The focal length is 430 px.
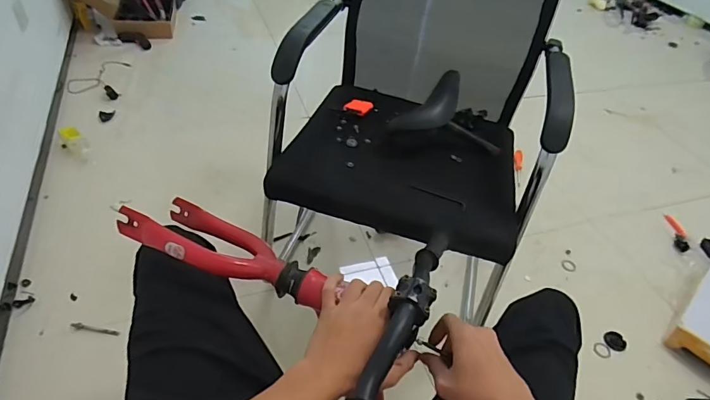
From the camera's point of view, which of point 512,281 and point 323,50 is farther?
point 323,50

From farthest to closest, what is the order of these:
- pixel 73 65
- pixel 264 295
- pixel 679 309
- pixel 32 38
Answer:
pixel 73 65 > pixel 32 38 > pixel 679 309 > pixel 264 295

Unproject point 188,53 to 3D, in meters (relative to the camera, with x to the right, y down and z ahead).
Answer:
(-0.813, -0.714, 2.119)

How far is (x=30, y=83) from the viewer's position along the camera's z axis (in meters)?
1.43

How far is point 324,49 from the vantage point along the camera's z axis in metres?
1.80

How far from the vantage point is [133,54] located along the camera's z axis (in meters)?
2.00

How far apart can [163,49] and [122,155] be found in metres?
0.85

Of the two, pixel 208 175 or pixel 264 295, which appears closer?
pixel 264 295

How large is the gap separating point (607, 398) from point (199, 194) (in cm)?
125.7

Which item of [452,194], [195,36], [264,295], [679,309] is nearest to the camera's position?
[452,194]

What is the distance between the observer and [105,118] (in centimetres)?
161.2

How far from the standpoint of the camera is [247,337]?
542mm

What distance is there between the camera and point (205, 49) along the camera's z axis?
2.19m

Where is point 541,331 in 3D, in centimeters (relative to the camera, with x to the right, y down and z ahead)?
(23.4, 16.4, 54.4)

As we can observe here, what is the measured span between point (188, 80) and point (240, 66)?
0.870 ft

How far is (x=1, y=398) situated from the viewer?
2.940ft

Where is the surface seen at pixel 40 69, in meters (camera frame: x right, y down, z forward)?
(-1.094, -0.454, 1.510)

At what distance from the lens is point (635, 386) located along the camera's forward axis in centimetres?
107.2

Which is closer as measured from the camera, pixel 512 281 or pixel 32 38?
pixel 512 281

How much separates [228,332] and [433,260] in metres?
0.27

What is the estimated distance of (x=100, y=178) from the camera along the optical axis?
4.374 ft

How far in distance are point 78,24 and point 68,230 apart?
1331mm

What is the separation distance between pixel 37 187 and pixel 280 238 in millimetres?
757
